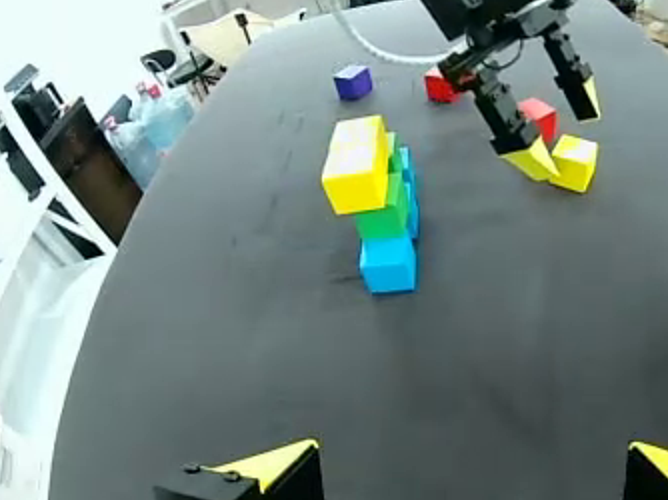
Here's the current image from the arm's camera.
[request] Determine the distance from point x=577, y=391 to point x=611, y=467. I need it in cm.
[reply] 4.9 cm.
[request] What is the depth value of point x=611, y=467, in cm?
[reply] 16.3 cm.
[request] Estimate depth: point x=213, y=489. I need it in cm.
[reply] 7.1 cm.
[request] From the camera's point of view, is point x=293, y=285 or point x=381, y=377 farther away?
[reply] Point x=293, y=285.
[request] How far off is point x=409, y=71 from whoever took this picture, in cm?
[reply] 49.7 cm.
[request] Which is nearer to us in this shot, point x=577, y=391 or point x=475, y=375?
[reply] Point x=577, y=391.
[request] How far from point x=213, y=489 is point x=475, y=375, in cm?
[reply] 19.1 cm.
